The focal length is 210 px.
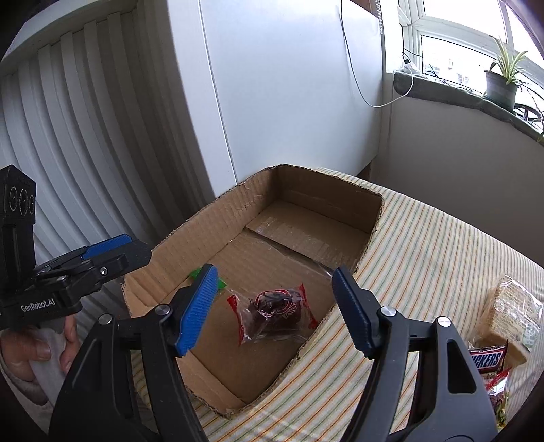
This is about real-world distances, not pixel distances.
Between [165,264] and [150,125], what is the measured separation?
21.0 centimetres

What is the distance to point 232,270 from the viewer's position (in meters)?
0.23

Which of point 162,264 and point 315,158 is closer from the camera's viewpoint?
point 162,264

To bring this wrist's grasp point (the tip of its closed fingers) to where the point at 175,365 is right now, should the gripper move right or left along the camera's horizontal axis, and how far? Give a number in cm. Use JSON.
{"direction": "left", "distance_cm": 3.2}

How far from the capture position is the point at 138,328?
2.47 inches

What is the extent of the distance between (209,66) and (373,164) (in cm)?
72.4

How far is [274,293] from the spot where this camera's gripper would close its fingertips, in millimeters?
50

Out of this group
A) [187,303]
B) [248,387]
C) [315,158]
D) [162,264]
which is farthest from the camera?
[315,158]

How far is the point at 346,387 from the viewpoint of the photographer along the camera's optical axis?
0.12 metres

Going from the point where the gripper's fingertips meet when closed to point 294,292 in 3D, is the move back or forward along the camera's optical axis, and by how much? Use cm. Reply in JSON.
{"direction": "forward", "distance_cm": 4.1}

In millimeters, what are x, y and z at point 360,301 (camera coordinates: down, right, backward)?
(37, 37, -78)

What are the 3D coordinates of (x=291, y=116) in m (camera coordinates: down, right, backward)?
(-0.152, 0.029, -0.299)

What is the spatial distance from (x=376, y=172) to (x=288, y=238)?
64.3 cm

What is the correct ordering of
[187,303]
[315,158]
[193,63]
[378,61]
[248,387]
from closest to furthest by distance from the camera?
[187,303] → [248,387] → [193,63] → [315,158] → [378,61]

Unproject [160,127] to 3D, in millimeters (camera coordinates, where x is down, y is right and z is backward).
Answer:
(-133, -170, -265)

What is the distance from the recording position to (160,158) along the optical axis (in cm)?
29.5

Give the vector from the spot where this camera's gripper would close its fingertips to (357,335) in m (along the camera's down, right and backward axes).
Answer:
(0.012, 0.033, 0.060)

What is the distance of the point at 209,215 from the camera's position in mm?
237

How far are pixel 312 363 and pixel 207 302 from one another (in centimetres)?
12.2

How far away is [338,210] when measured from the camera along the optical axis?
264mm

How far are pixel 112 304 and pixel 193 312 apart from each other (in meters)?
0.40

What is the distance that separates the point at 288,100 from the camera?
0.915 ft

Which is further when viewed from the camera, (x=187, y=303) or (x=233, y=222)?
(x=233, y=222)

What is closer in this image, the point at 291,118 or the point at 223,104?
the point at 223,104

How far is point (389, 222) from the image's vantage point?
0.858ft

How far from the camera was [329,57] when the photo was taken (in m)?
0.30

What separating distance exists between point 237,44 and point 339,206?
0.779ft
